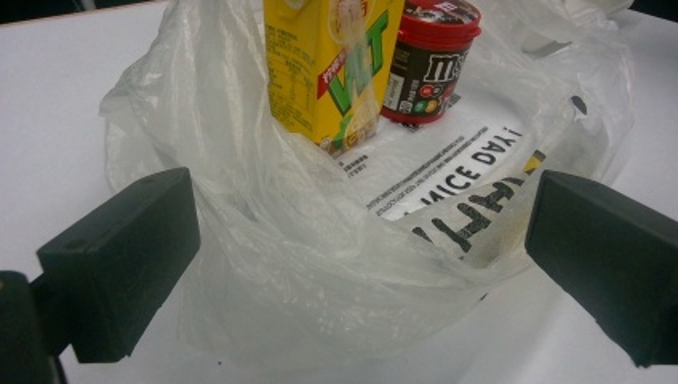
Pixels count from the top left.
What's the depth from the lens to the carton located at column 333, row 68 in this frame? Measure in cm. Looking through the camera, the carton located at column 333, row 68 is about 17.3 centimeters away.
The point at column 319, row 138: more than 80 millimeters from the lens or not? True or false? true
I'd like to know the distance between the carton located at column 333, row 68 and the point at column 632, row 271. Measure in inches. distance from the carton located at column 333, row 68 to the point at column 632, row 271 is roughly 5.7 inches
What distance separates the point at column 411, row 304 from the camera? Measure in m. The camera sees the point at column 411, row 304 at a depth of 0.111 meters.
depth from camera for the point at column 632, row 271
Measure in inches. The point at column 632, row 271 appears at a camera distance of 2.5 inches.
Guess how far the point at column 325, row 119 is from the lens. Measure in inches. The z-distance from the camera to the point at column 325, row 119 is 7.5 inches.
